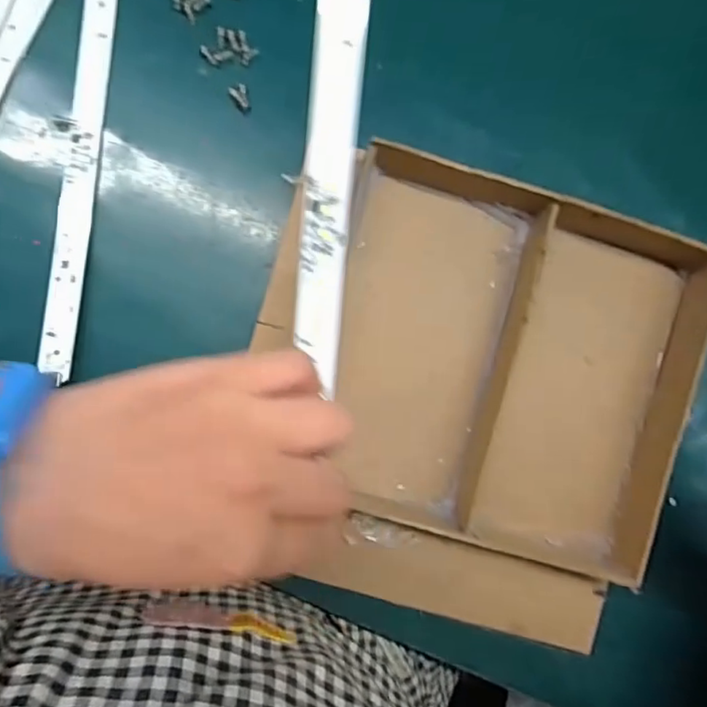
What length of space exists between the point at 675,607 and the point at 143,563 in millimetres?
360

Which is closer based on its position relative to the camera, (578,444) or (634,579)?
(634,579)

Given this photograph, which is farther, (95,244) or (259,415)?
(95,244)

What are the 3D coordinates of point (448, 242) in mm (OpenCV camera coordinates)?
(58, -68, 362)

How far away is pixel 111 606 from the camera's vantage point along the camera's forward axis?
252 mm

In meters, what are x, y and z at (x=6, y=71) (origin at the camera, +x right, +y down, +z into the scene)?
(-0.205, -0.167, 0.327)

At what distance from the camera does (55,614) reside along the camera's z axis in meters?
0.24

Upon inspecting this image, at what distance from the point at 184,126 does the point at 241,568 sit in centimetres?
27.4

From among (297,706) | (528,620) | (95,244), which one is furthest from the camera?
(528,620)

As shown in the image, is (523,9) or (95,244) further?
(523,9)

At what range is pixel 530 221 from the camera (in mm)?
363

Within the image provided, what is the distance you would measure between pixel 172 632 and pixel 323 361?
0.13 metres

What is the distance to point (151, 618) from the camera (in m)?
0.25

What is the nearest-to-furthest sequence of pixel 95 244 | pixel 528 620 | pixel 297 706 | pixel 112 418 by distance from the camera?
pixel 112 418 → pixel 297 706 → pixel 95 244 → pixel 528 620

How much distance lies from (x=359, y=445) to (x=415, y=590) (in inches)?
3.75

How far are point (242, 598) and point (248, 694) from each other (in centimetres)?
8.5

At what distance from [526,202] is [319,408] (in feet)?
0.70

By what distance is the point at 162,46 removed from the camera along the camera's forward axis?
13.55 inches

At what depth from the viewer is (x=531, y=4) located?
0.39 meters

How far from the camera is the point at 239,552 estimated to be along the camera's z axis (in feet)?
0.58

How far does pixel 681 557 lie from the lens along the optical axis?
1.290 feet

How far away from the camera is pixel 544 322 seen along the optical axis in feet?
1.23

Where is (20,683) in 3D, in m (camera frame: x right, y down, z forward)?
(-0.114, 0.113, 0.187)
